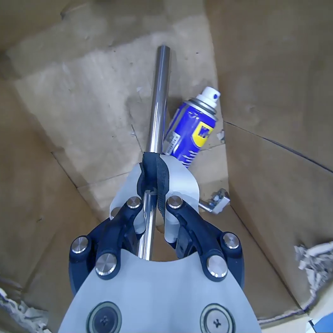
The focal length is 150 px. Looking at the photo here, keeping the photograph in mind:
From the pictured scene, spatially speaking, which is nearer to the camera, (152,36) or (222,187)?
(152,36)

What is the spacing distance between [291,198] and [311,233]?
1.07 inches

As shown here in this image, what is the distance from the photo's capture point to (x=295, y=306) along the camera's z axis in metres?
0.127

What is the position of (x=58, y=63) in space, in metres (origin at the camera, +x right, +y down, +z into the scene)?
(-0.114, -0.107, 0.149)

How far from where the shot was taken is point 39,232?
0.491 ft

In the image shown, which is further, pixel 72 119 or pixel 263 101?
pixel 72 119

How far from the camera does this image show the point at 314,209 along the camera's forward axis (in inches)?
3.66

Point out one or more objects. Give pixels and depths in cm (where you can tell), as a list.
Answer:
- shiny metal rod [159,100]
- blue spray can [192,129]: 14.7 cm
- small metal bracket [218,199]: 22.7 cm

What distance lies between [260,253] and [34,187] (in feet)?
0.887

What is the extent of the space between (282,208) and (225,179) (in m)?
0.106

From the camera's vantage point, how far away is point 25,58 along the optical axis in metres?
0.143

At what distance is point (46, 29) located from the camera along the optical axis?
0.437 feet

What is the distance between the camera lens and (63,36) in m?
0.138

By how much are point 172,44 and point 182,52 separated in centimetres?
1.2

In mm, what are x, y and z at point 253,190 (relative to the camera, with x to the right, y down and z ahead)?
(96, 28, 166)

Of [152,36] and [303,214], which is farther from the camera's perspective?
[152,36]

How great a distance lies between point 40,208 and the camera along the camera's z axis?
0.522 feet

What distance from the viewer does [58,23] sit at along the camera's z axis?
0.132 metres
